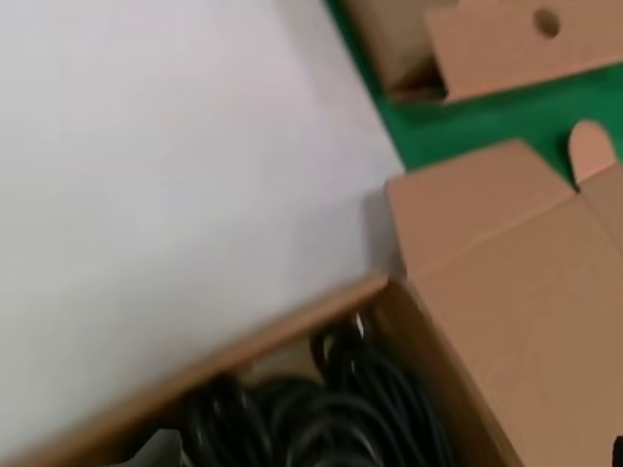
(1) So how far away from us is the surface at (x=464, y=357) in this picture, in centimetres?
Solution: About 25.1 centimetres.
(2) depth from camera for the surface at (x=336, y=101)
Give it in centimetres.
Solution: About 34.1 centimetres.
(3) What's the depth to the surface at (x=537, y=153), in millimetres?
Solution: About 363 millimetres.
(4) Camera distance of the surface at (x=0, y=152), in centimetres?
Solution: About 28.2 centimetres.
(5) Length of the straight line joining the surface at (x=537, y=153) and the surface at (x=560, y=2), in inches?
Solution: About 3.6 inches.
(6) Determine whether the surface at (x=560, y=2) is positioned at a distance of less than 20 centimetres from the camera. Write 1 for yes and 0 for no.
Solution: 0
